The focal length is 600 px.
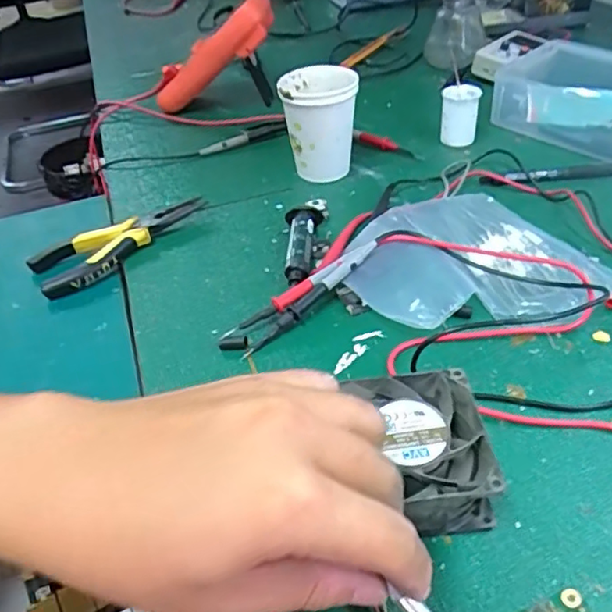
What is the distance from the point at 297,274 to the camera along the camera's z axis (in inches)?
18.23

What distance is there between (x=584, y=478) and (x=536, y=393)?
6.2cm

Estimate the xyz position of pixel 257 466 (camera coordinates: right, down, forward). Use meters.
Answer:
(-0.014, 0.047, 0.178)

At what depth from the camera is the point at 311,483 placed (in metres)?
0.177

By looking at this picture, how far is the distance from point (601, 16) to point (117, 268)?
776 millimetres

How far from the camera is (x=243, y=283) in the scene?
48.1 centimetres

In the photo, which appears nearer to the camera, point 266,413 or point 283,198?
point 266,413

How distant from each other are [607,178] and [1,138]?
2.632 metres

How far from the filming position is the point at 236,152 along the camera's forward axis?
2.141ft

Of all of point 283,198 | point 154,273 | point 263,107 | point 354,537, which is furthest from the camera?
point 263,107

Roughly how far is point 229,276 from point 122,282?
0.089 m

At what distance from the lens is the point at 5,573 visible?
2.920ft

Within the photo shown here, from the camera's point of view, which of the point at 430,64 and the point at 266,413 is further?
the point at 430,64

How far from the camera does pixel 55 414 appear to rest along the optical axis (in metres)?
0.209

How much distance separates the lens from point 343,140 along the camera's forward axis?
22.33 inches

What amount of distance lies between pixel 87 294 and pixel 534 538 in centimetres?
37.1

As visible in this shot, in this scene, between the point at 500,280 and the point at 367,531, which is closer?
the point at 367,531

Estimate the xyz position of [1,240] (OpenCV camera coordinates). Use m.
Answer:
(-0.277, -0.059, 0.549)

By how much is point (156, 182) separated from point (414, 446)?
1.392 feet

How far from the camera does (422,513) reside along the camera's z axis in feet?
0.967

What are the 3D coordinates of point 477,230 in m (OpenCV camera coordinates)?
(0.141, -0.062, 0.496)

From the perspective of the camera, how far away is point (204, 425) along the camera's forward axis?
193 mm

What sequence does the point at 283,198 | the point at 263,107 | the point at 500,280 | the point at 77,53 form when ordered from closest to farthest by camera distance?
1. the point at 500,280
2. the point at 283,198
3. the point at 263,107
4. the point at 77,53
